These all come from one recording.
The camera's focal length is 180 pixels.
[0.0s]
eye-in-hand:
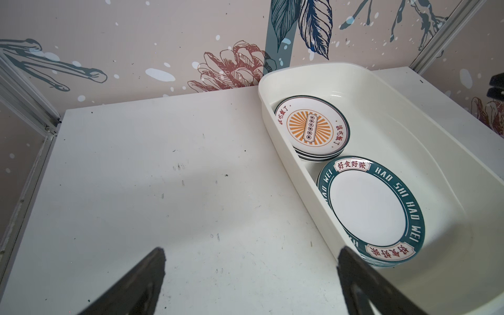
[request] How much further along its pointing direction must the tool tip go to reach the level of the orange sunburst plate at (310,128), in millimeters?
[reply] 343 millimeters.
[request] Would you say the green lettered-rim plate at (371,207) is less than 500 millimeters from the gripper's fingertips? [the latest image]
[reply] Yes.
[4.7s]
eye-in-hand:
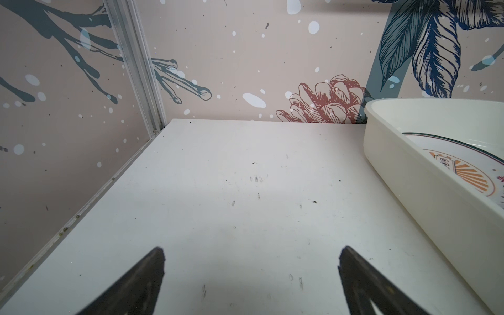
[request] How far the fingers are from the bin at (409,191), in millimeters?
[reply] 248 millimeters.
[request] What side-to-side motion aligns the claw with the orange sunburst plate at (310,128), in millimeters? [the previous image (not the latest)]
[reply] 149 millimeters to the right.
